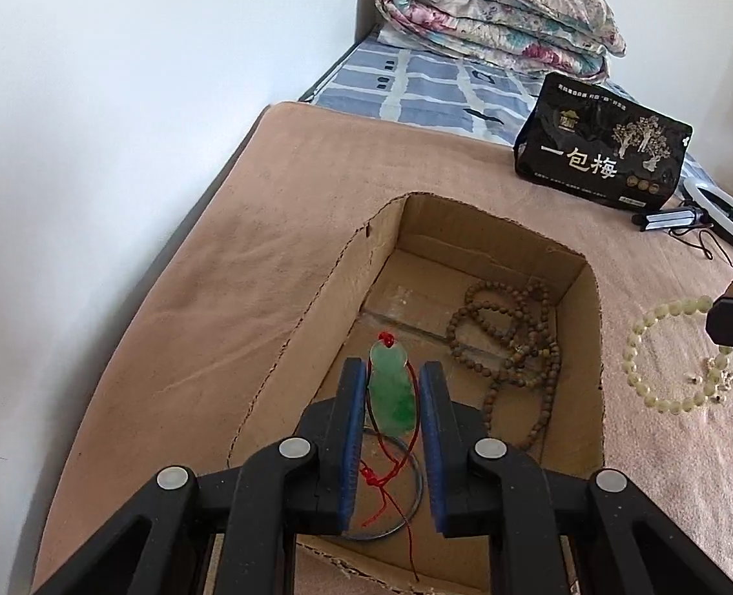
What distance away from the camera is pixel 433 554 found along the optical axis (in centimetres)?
18.6

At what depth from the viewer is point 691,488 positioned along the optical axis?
0.681ft

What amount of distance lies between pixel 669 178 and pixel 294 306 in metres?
0.504

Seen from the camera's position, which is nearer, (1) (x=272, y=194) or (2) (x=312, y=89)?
(1) (x=272, y=194)

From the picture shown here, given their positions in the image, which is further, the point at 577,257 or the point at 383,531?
the point at 577,257

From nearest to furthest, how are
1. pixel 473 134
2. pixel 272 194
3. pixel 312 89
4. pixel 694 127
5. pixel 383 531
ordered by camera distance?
1. pixel 383 531
2. pixel 272 194
3. pixel 473 134
4. pixel 312 89
5. pixel 694 127

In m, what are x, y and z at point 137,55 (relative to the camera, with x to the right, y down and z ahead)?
(-0.169, -0.170, 0.213)

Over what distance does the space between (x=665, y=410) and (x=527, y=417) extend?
0.143m

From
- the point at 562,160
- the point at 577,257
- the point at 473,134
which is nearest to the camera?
the point at 577,257

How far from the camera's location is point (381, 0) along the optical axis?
825 mm

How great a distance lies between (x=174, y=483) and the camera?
6.8cm

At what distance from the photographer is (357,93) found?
0.653 metres

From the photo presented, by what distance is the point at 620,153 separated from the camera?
414 mm

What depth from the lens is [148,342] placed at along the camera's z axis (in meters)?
0.254

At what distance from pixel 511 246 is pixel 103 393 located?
0.323m

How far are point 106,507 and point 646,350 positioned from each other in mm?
438

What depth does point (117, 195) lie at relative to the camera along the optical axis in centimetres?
24.7

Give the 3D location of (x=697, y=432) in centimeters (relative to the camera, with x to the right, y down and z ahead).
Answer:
(28.2, 12.4, 24.1)

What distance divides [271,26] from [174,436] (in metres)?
0.479

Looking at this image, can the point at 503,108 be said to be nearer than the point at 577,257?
No

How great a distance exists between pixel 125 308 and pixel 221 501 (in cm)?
27.6

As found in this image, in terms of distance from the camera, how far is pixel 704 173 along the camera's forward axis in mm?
722

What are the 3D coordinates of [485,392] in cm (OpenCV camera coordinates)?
(8.0, 6.5, 25.8)
